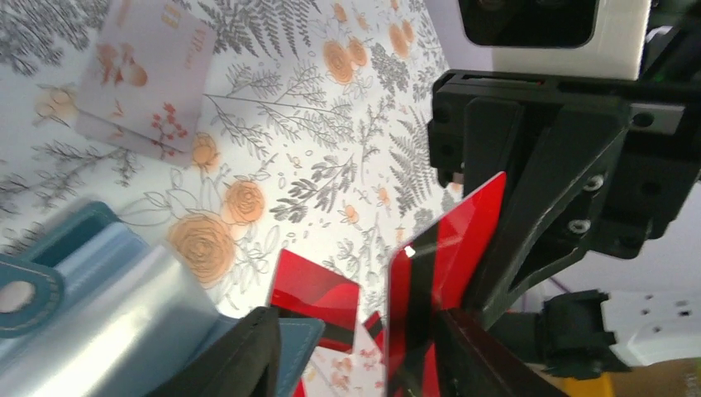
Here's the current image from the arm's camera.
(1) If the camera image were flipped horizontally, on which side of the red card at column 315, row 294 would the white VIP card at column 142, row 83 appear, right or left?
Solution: right
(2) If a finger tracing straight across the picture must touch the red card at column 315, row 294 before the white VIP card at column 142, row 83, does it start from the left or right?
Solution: right
